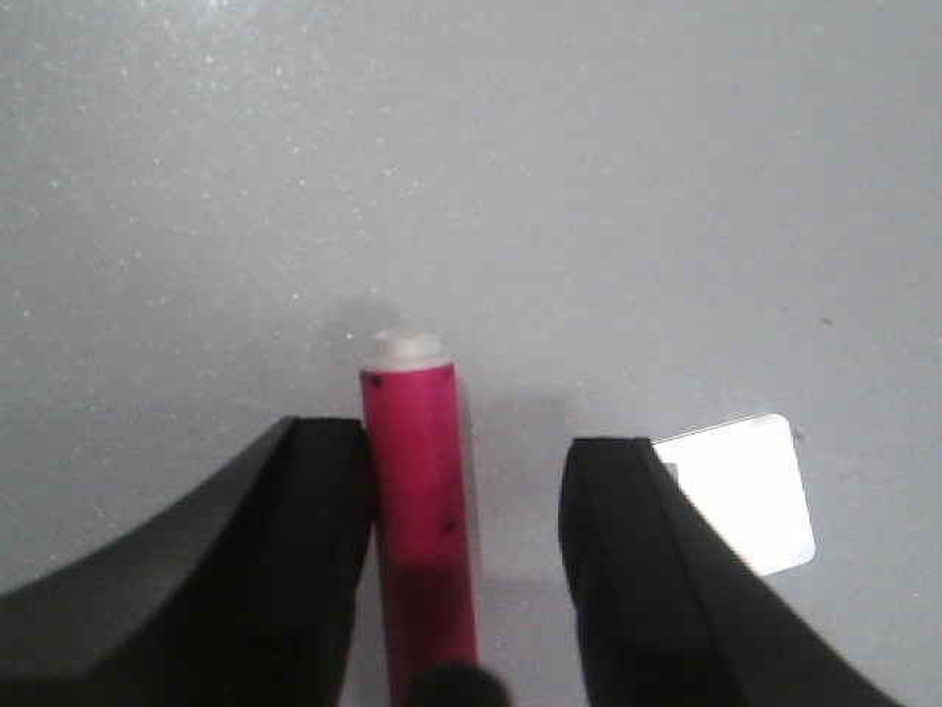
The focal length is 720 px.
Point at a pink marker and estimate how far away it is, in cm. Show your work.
Location: (420, 486)
Edges: (379, 522), (467, 513)
Size in pixels = √((467 - 379)² + (522 - 513)²) = 88 px
Physical size ≈ 1.4 cm
Distance from the camera = focal length · physical size / size in pixels = 720 · 1.4 / 88 = 11.5 cm
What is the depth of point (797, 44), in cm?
14.5
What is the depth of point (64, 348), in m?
0.134
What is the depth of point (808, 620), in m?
0.152
